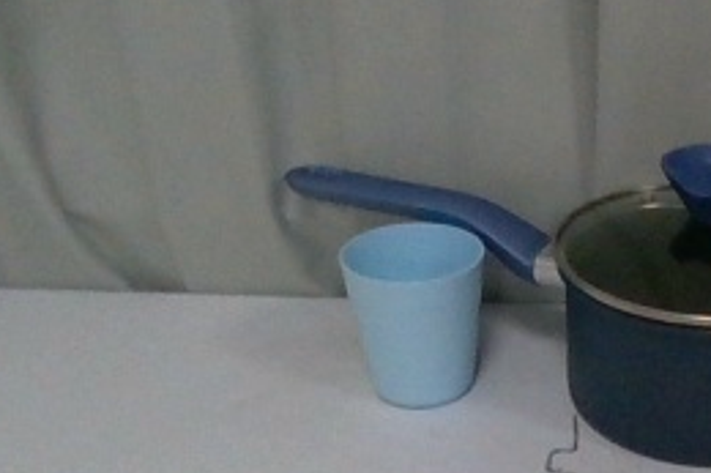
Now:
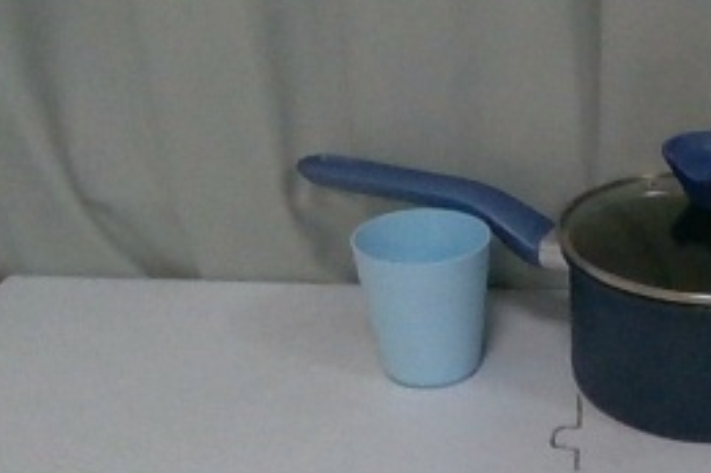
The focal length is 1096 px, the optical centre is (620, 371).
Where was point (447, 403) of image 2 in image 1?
[438, 424]
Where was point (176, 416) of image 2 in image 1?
[158, 439]
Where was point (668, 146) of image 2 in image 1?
[667, 159]
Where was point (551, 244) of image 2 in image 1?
[546, 260]
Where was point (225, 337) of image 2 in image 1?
[210, 354]
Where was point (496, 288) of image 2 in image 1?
[490, 303]
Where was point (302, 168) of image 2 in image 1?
[290, 179]
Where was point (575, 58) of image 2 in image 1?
[571, 68]
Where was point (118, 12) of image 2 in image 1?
[99, 19]
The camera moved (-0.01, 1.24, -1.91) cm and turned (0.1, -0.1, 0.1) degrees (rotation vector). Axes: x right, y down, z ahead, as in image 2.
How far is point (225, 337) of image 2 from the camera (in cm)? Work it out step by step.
Match in image 1: (210, 354)
Lens distortion: small
Corrected for the turn = (210, 354) rotated by (-0.1, 0.1, -0.1) degrees = (212, 357)
Parallax in y = 357 − 337 = 20 px
Pixels from centre = 357 − 371 = -14 px
Depth = (focal length × move down − pixels from centre × move ahead) ÷ parallax = (1096 × 1.24 − (-14) × (-1.91)) ÷ 20 = (1359.04 − 26.74) ÷ 20 = 1332.3 ÷ 20 = 66.6 cm
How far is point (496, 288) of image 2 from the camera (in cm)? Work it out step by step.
Match in image 1: (490, 303)
Lens distortion: small
Corrected for the turn = (490, 303) rotated by (-0.1, 0.1, -0.1) degrees = (492, 305)
Parallax in y = 305 − 288 = 17 px
Pixels from centre = 305 − 371 = -66 px
Depth = (focal length × move down − pixels from centre × move ahead) ÷ parallax = (1096 × 1.24 − (-66) × (-1.91)) ÷ 17 = (1359.04 − 126.06) ÷ 17 = 1232.98 ÷ 17 = 72.5 cm
